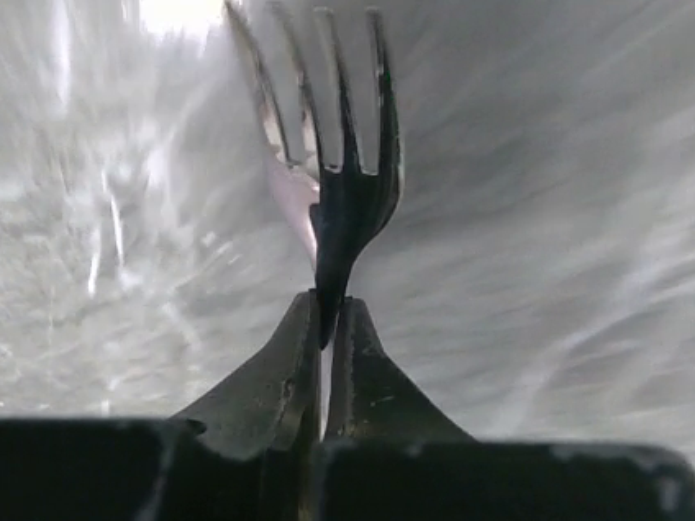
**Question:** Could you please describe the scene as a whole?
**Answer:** A four-tined metal fork is held between two dark gripper fingers that extend from the bottom of the view. Behind it is a shiny grey surface covered with scratches and streaks, with a bright reflection near the top left.

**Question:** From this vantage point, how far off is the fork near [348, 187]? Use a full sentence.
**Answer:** Judging by eye, the fork near [348, 187] is 13.8 cm from the camera.

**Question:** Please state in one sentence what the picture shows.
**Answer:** The picture shows a metal fork held between the dark jaws of a gripper above a shiny, scratched grey surface.

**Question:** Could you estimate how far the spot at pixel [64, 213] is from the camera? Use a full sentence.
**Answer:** The depth at the spot at pixel [64, 213] is 15.8 cm.

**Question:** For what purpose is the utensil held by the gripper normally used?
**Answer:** It is normally used for picking up and eating food.

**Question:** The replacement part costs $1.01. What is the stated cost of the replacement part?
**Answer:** The replacement part costs $1.01.

